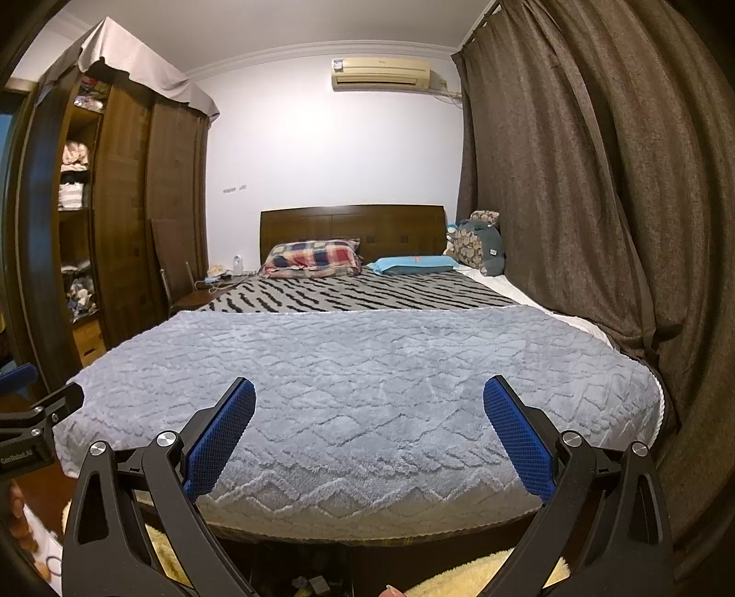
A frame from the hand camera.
The picture puts the spot at x=218, y=165 at a depth of 201.8 cm.
The picture puts the spot at x=135, y=391 at a depth of 44.4 cm.
Seen from the camera, the spot at x=588, y=208 lies at a depth of 82.4 cm.
The estimated depth of the spot at x=211, y=415 from the camera is 8.1 cm.
Straight-line distance, the spot at x=534, y=417 to the spot at x=588, y=208: 118.9 cm.
The spot at x=346, y=221 sits deeper in the scene than the spot at x=534, y=417, by 205.6 cm.
The estimated depth of the spot at x=267, y=105 from the camera is 189.3 cm.
Going straight from the spot at x=267, y=105 to the spot at x=218, y=165 covers 67.3 cm.
